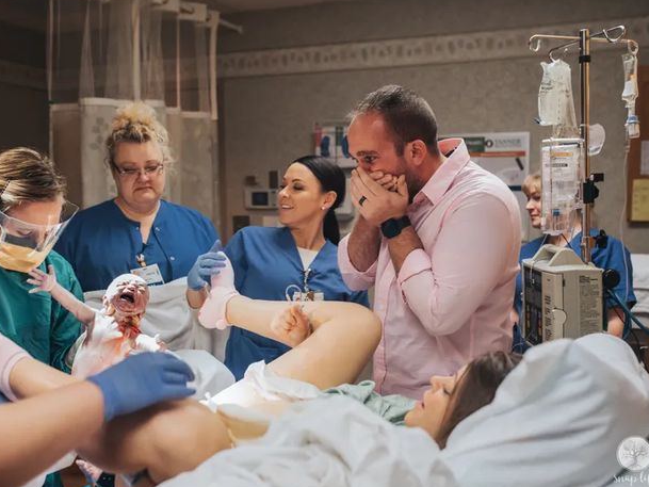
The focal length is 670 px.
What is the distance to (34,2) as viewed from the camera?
14.2ft

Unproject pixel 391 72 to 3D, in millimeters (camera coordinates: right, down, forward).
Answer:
(423, -1077, 4283)

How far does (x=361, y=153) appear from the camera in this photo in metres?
1.53

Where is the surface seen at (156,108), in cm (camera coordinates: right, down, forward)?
(-83, -67, 330)

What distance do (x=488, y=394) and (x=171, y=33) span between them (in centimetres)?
292

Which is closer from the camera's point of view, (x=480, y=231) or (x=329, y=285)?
(x=480, y=231)

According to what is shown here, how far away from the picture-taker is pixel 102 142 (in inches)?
121

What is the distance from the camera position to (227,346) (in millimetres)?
2318

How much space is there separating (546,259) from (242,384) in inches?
30.9

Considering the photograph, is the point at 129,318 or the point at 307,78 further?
the point at 307,78

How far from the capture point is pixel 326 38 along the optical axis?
4387 millimetres

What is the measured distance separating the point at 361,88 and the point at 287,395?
3.36 m

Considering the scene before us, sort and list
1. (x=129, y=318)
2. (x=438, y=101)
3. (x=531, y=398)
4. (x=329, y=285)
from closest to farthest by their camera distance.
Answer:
(x=531, y=398)
(x=129, y=318)
(x=329, y=285)
(x=438, y=101)

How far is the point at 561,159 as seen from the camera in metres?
1.70

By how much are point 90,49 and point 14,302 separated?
1782 mm

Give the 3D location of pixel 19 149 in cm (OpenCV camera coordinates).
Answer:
(-78, -24, 171)

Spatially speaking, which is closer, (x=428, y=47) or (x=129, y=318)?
(x=129, y=318)

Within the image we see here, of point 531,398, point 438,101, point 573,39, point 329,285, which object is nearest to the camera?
point 531,398

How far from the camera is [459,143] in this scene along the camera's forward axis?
5.44 ft

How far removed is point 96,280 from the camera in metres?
2.28

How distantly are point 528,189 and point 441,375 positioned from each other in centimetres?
191

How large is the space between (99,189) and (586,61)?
2.18m

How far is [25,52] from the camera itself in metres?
5.02
